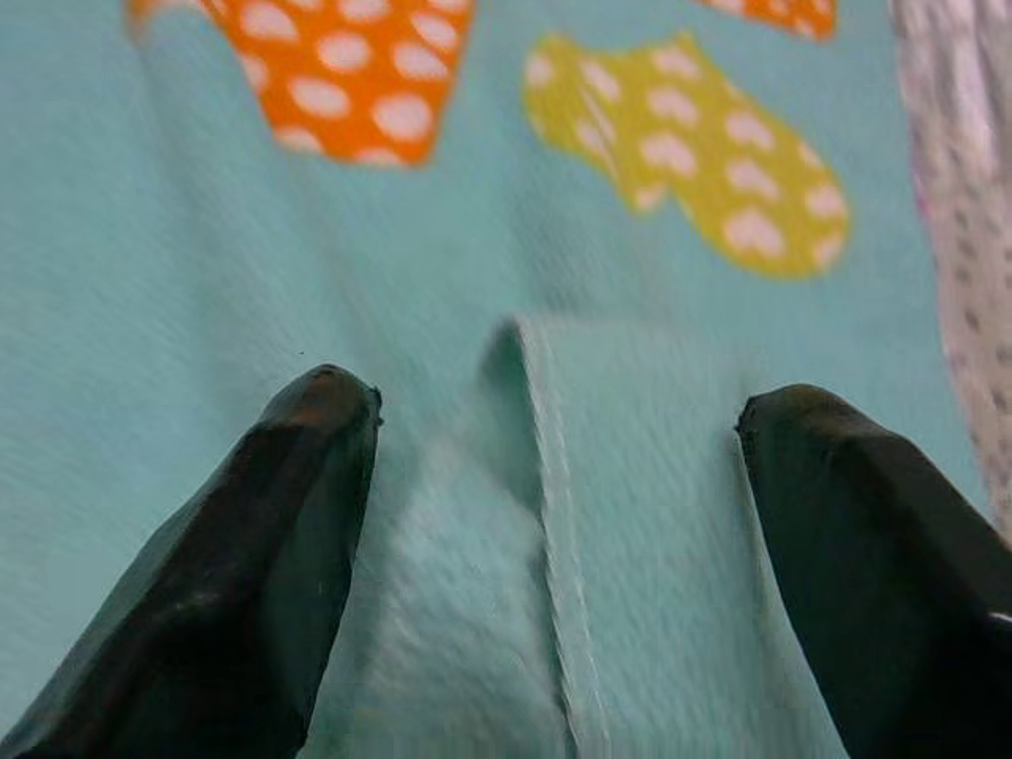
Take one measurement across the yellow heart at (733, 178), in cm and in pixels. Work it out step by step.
True size: about 12.3 cm
Endpoints: (553, 37), (836, 258)
Size in the image = sqrt((836 - 553)^2 + (258 - 37)^2) = 359 px
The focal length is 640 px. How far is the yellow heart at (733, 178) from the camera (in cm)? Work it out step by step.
Distance = focal length * true size / size in the image = 640 * 12.3 / 359 = 21.9 cm
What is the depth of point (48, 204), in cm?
14.2
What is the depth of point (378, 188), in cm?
16.6
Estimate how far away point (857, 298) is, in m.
0.190
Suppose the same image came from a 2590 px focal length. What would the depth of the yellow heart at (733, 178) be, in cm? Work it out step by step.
Distance = focal length * true size / size in the image = 2590 * 12.3 / 359 = 88.7 cm
